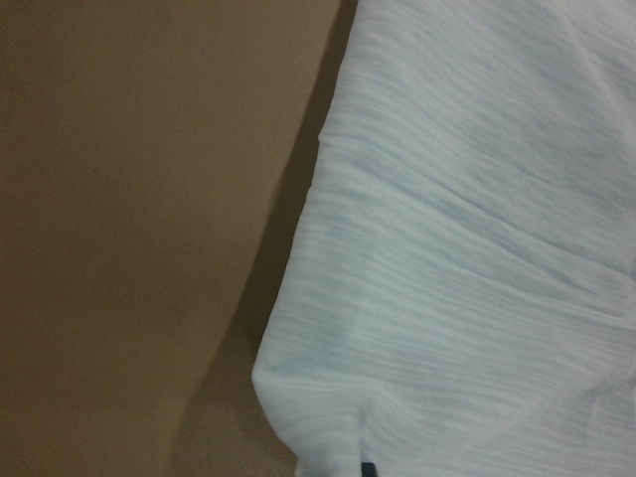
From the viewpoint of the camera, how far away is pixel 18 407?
15.2 cm

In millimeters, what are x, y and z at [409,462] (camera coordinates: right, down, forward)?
(37, 89, 185)

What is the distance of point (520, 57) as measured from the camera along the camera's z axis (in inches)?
8.71

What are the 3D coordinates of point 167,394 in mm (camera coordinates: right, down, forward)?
(-54, 55, 167)

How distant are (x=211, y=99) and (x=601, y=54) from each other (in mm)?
201

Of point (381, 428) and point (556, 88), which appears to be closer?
point (381, 428)

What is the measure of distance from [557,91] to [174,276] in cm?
20.0

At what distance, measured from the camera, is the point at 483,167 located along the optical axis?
0.21 meters

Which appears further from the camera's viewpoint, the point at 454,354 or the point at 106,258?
the point at 454,354

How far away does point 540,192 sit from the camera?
221 mm

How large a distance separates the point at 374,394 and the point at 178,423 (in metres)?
0.07

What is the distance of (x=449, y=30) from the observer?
0.21 m

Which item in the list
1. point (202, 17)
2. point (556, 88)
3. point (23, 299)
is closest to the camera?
point (23, 299)

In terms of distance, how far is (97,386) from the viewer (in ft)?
0.52

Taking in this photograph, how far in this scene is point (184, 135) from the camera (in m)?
0.17

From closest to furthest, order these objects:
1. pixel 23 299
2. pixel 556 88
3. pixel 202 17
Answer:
pixel 23 299, pixel 202 17, pixel 556 88

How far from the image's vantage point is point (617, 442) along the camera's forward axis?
0.23m

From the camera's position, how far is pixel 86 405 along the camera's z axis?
0.16 metres

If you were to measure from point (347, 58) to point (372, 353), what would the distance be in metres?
0.12

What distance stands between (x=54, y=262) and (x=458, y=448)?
0.17 m

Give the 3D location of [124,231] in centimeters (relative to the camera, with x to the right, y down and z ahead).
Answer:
(-6.9, -0.4, 16.4)

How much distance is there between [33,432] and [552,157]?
244mm

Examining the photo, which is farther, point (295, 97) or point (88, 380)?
point (295, 97)
